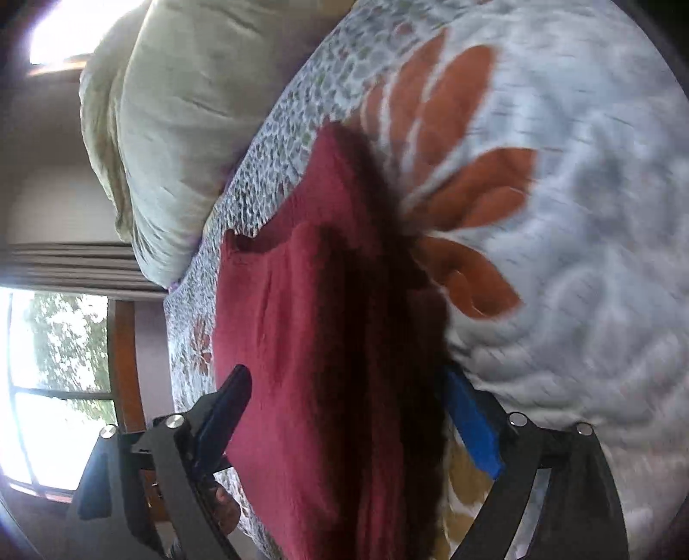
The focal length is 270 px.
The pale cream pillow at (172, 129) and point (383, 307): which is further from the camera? The pale cream pillow at (172, 129), by depth.
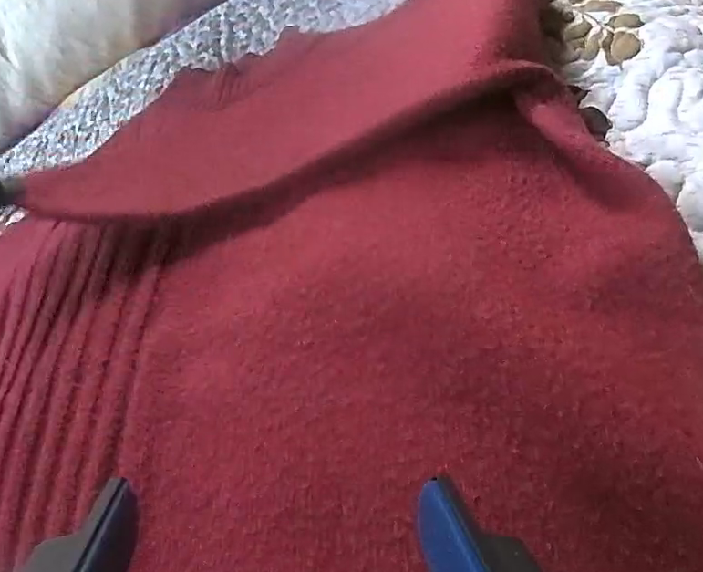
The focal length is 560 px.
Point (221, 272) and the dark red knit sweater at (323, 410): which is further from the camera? Point (221, 272), by depth.
